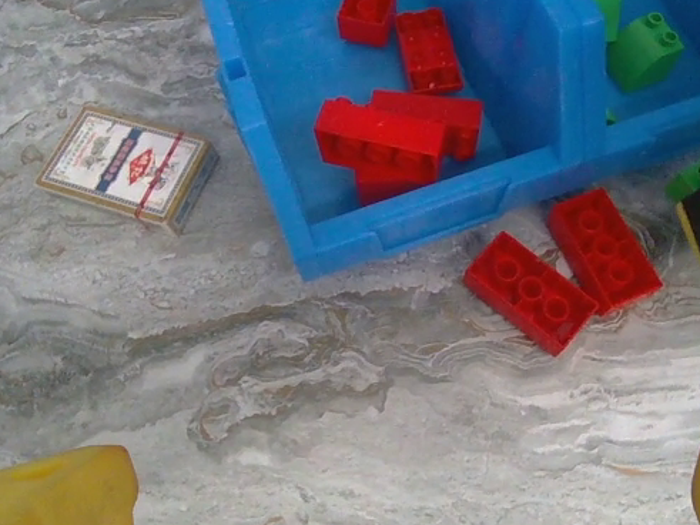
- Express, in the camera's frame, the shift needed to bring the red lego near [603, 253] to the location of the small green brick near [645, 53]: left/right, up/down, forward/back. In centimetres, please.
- right by 3.9 cm / up by 12.3 cm / forward by 3.6 cm
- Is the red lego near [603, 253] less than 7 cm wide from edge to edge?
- yes
